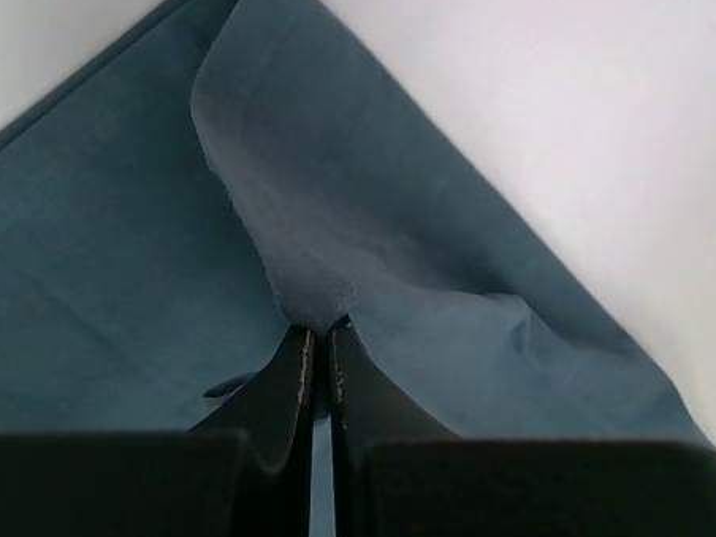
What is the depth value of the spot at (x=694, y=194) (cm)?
36.2 cm
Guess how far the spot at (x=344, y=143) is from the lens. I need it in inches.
10.6 in
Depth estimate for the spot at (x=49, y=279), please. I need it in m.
0.235 m
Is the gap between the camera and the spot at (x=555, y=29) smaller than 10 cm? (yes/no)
no
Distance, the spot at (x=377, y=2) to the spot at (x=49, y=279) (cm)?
17.6 cm
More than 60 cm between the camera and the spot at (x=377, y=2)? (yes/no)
no
